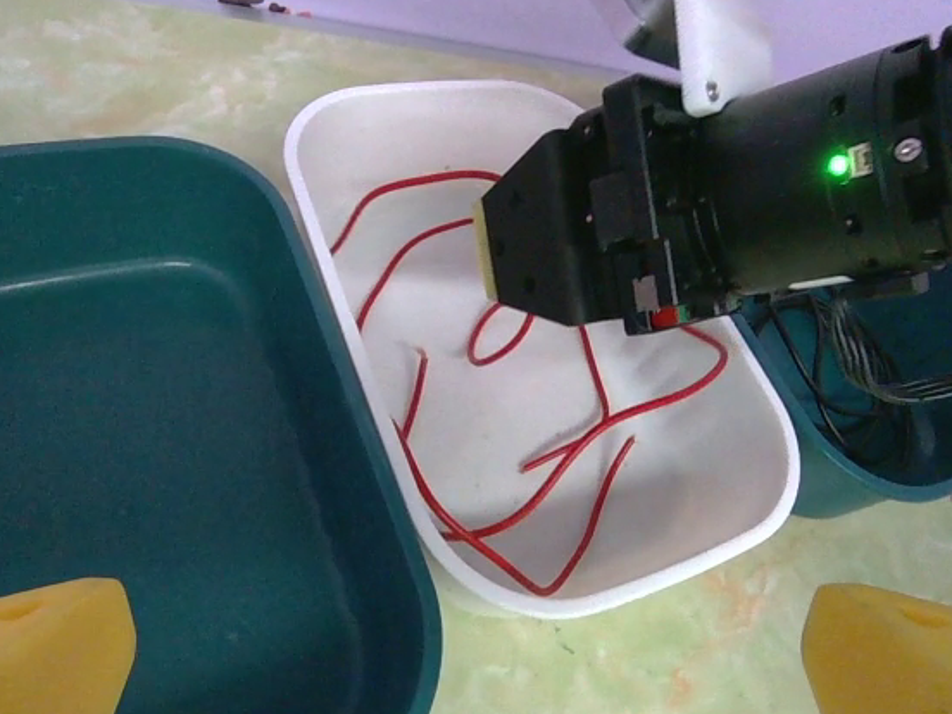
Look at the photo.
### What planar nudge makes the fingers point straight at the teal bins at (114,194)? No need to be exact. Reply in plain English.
Pointing the fingers straight at the teal bins at (114,194) calls for a shift of 14 cm left and 0 cm up.

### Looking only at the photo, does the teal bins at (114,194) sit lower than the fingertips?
Nope.

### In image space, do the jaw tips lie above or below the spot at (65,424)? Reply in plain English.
The jaw tips appear below the spot at (65,424) in the 2D image.

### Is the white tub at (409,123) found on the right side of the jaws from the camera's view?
nope

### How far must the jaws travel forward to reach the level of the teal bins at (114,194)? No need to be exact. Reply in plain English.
For the fingertips to be even with the teal bins at (114,194), the arm must advance 20 cm.

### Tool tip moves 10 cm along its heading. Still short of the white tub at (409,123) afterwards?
yep

